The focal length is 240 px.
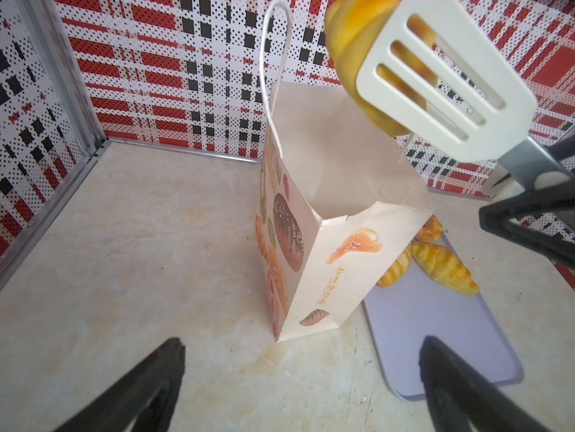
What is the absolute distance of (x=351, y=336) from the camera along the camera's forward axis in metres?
0.389

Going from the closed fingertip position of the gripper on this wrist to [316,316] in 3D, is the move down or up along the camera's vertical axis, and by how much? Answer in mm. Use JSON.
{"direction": "down", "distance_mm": 79}

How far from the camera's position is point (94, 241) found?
41.2cm

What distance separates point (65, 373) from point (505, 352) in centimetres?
66.7

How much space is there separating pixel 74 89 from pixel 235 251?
436 mm

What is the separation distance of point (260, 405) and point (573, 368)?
58.1 cm

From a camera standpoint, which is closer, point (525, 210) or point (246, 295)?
point (525, 210)

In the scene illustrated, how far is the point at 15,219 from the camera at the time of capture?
0.437 meters

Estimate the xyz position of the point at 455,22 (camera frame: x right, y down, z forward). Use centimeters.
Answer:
(7.2, -7.8, 9.9)

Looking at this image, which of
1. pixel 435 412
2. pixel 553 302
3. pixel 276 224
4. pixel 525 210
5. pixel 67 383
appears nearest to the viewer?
pixel 435 412

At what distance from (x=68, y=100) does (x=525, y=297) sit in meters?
1.029

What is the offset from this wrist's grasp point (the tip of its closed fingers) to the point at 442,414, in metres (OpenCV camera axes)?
(0.046, 0.011, -0.017)

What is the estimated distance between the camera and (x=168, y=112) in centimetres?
56.7

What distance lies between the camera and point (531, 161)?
12.0 centimetres

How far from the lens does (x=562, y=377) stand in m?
0.407

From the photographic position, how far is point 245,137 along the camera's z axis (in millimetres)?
626

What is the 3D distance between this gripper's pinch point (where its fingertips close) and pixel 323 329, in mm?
310

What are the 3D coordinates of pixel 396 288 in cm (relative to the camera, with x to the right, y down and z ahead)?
(21.2, 13.1, 45.9)

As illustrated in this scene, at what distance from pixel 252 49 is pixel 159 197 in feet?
1.079

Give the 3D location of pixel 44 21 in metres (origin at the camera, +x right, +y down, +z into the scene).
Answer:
(-0.396, -0.296, 0.419)

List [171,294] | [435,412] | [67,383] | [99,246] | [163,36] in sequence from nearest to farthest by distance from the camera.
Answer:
1. [435,412]
2. [67,383]
3. [171,294]
4. [99,246]
5. [163,36]

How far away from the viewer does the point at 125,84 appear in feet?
1.699

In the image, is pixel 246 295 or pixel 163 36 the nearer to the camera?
pixel 246 295

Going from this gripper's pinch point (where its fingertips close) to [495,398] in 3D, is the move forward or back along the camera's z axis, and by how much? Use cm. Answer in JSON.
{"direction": "back", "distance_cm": 3.4}

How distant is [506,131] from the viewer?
11.4 cm

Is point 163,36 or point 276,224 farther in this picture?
point 163,36

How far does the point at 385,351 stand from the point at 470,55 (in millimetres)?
395
